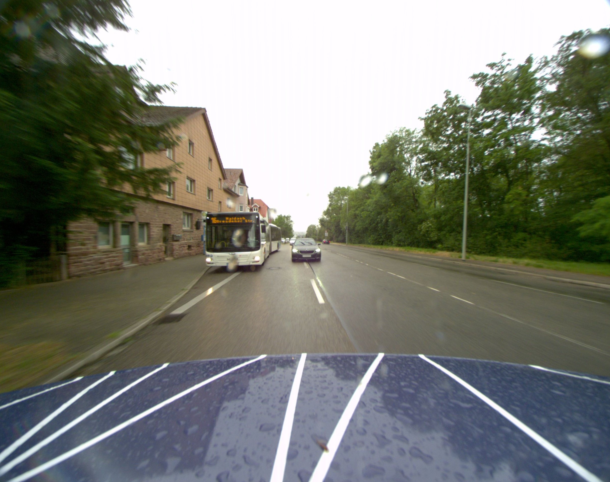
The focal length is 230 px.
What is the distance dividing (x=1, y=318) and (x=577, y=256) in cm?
2591

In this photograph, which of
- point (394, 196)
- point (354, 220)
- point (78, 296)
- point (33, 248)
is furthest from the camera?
point (354, 220)

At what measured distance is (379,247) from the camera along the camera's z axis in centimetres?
3343

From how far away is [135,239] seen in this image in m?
11.0

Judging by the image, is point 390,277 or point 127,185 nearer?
point 127,185

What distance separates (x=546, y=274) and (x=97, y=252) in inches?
758

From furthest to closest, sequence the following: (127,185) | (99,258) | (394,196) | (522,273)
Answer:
(394,196) → (522,273) → (99,258) → (127,185)

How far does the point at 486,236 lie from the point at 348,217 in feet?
101

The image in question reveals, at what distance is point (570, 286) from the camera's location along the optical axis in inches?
320

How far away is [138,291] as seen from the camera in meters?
7.00

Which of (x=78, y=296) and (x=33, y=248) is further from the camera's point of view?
(x=33, y=248)

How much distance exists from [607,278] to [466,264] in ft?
17.5

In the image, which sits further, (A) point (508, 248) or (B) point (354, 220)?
(B) point (354, 220)

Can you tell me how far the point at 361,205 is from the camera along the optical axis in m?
47.0

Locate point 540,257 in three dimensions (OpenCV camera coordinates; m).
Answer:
(14.81, 1.01, 14.36)

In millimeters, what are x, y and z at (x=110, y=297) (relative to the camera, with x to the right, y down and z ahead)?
(-5304, 1524, 6248)

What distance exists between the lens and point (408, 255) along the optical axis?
69.2 feet

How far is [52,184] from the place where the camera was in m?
4.44

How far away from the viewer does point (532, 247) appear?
14.5 m

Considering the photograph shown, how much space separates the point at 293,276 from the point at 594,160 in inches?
849

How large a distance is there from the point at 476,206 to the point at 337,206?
152ft

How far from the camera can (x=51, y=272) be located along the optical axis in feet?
24.6

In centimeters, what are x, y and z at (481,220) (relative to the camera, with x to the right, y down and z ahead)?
(1381, -161, 1785)
